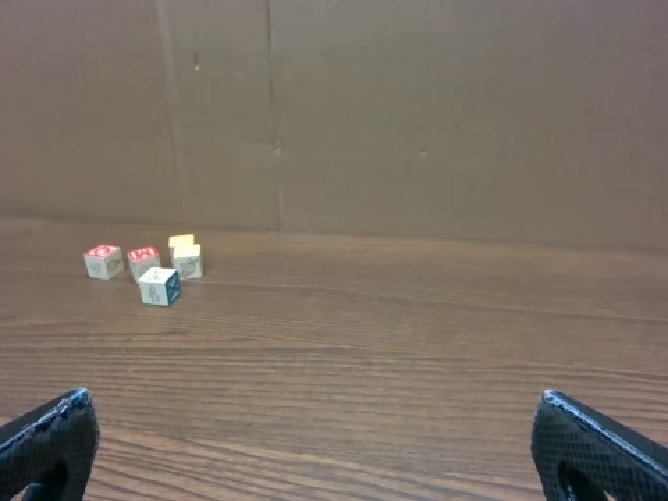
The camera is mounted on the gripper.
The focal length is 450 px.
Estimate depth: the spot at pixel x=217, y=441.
That's 312 millimetres.
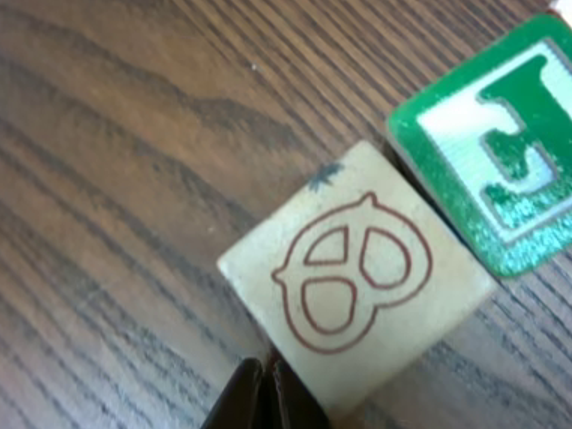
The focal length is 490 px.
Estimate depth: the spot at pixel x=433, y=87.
That's 74 millimetres.
